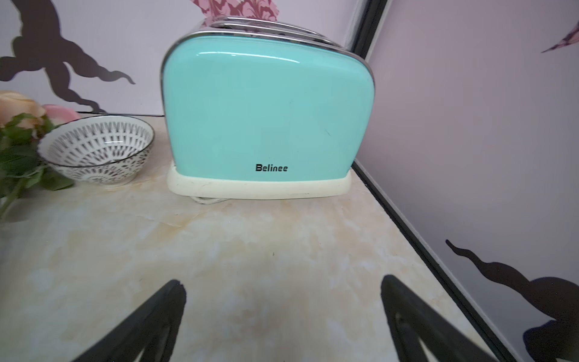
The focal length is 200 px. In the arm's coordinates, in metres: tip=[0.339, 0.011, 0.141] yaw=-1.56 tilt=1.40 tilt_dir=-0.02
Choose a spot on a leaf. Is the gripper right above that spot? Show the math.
Leaf: at (53, 181)
Spot straight below the gripper: below the picture
Offset right in the picture ≈ -0.282 m
Offset up in the picture ≈ 0.153 m
Picture right, in the arm's axes = (cos(yaw), sin(yaw)) = (cos(-1.56), sin(-1.56)) = (0.011, -1.000)
Picture up, in the arm's axes = (-sin(yaw), cos(yaw)) = (1.000, 0.011)
Move = offset right × picture right + offset up × picture up = -0.282 × (0.011, -1.000) + 0.153 × (1.000, 0.011) = (0.150, 0.284) m
Target = tip + move = (0.339, 0.011) + (0.150, 0.284) = (0.489, 0.295) m
Length of the move = √(0.150² + 0.284²) = 0.321 m
Lined up (within 0.02 m)? 0.321 ≥ 0.02, so no
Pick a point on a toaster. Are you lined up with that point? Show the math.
Toaster: at (268, 93)
Spot straight below the gripper: below the picture
Offset right in the picture ≈ -0.022 m
Offset up in the picture ≈ 0.169 m
Picture right, in the arm's axes = (cos(yaw), sin(yaw)) = (cos(-1.56), sin(-1.56)) = (0.011, -1.000)
Picture up, in the arm's axes = (-sin(yaw), cos(yaw)) = (1.000, 0.011)
Move = offset right × picture right + offset up × picture up = -0.022 × (0.011, -1.000) + 0.169 × (1.000, 0.011) = (0.169, 0.024) m
Target = tip + move = (0.339, 0.011) + (0.169, 0.024) = (0.508, 0.035) m
Length of the move = √(0.169² + 0.024²) = 0.171 m
Lined up (within 0.02 m)? 0.171 ≥ 0.02, so no
